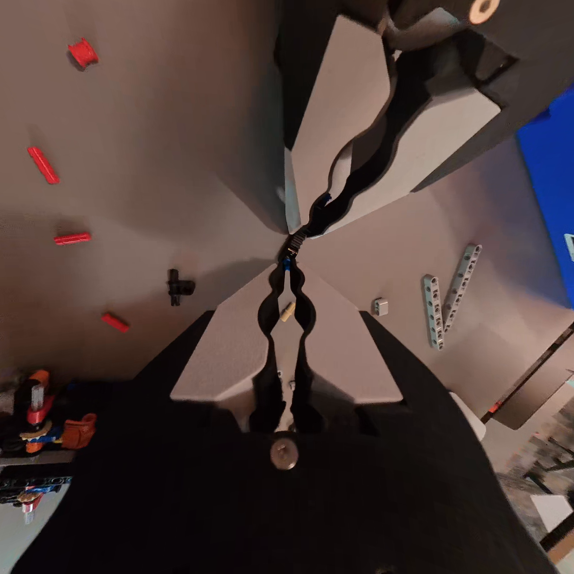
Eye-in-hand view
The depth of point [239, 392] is 2.6 in.
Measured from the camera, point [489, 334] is 10.6 in away.
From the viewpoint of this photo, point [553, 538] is 47.7 in away.
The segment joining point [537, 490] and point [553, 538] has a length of 101.7 in.
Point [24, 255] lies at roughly 5.0 in from the camera.
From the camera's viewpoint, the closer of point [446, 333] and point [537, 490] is point [446, 333].
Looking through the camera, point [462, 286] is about 8.6 in away.
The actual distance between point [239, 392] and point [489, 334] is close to 12.4 in.
